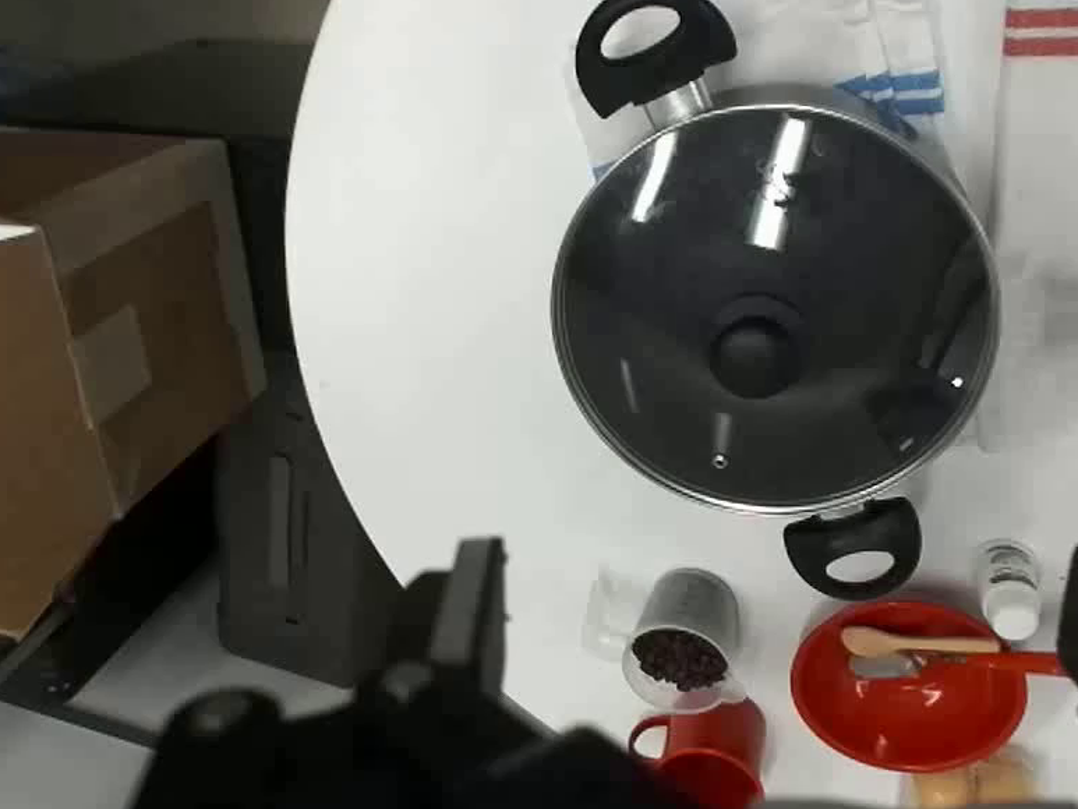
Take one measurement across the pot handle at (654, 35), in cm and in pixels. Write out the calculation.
Physical size: about 7.9 cm
Opposite edges: (575, 76), (716, 5)
Size in pixels = sqrt((716 - 575)^2 + (76 - 5)^2) = 158 px
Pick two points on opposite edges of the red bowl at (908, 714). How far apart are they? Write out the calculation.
Physical size: about 16.8 cm
Opposite edges: (792, 686), (1025, 686)
Size in pixels = 1025 - 792 = 233 px
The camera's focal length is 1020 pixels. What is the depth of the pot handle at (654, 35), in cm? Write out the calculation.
Depth = focal length * physical size / size in pixels = 1020 * 7.9 / 158 = 51.0 cm
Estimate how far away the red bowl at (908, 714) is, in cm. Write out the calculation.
Depth = focal length * physical size / size in pixels = 1020 * 16.8 / 233 = 73.5 cm
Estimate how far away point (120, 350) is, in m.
0.806
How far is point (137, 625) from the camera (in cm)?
144.1
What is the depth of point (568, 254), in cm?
58.7
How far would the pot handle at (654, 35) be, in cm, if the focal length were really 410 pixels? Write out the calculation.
Depth = focal length * physical size / size in pixels = 410 * 7.9 / 158 = 20.5 cm
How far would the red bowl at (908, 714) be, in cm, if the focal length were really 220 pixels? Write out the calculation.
Depth = focal length * physical size / size in pixels = 220 * 16.8 / 233 = 15.9 cm
